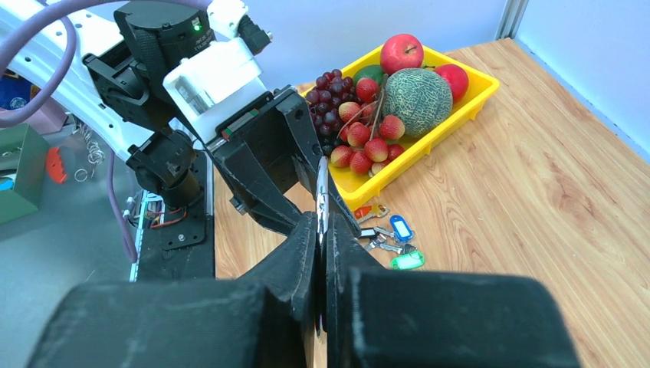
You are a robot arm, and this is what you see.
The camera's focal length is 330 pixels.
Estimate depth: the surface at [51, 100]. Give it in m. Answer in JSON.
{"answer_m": 0.700}
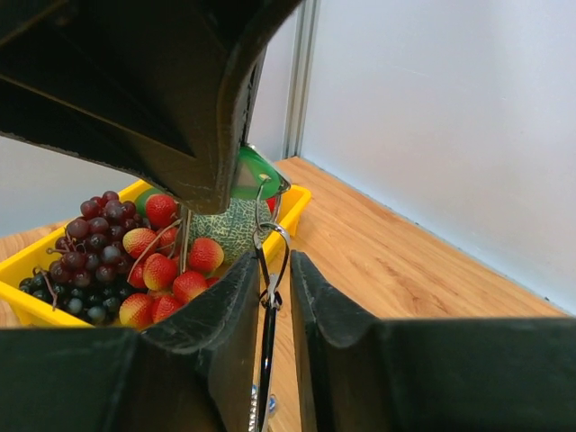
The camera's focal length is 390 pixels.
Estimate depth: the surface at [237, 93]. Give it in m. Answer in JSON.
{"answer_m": 0.065}
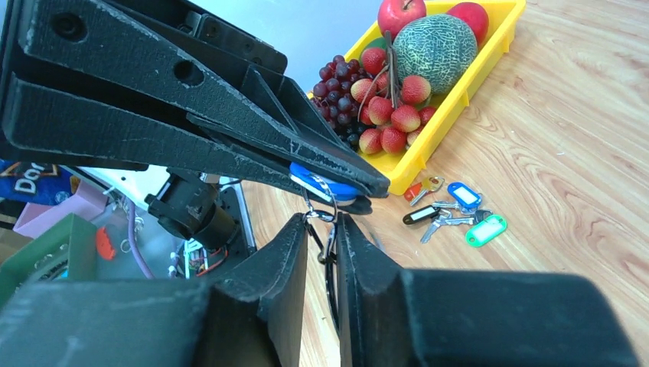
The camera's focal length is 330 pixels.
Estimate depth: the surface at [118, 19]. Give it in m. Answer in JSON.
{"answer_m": 0.095}
